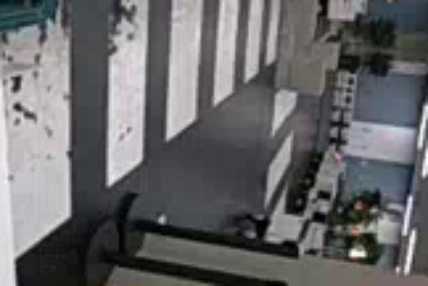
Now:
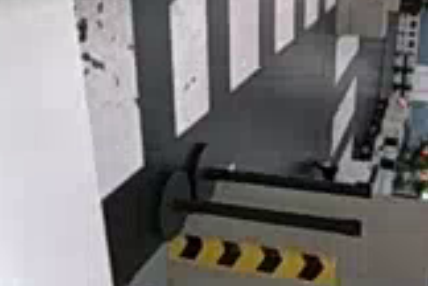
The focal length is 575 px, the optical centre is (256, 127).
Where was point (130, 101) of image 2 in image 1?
[61, 152]
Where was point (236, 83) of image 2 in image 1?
[171, 134]
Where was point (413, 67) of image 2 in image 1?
[349, 122]
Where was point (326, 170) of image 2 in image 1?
[258, 223]
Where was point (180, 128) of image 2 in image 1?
[112, 178]
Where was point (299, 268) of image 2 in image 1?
out of view
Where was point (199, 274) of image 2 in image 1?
out of view
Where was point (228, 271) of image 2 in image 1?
out of view
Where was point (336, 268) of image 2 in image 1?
out of view
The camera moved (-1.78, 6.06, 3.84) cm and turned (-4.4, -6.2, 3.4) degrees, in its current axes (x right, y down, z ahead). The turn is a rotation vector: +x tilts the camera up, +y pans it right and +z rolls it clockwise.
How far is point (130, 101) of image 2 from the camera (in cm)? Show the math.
In image 1: (61, 152)
Lens distortion: small
Without the rotation = (61, 152) rotated by (4.4, 6.2, -3.4) degrees = (129, 117)
Parallax in y = 117 - 101 = 16 px
Pixels from centre = 117 - 127 = -10 px
Depth = (focal length * move down - pixels from centre * move ahead) / parallax = (575 * 6.06 - (-10) * 3.84) / 16 = (3484.5 - (-38.4)) / 16 = 3522.9 / 16 = 220.2 cm
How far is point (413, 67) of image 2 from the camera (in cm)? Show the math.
In image 1: (349, 122)
Lens distortion: small
Without the rotation = (349, 122) rotated by (4.4, 6.2, -3.4) degrees = (413, 69)
Parallax in y = 69 - 67 = 2 px, too small to triangulate
Depth ≈ 1505.3 cm
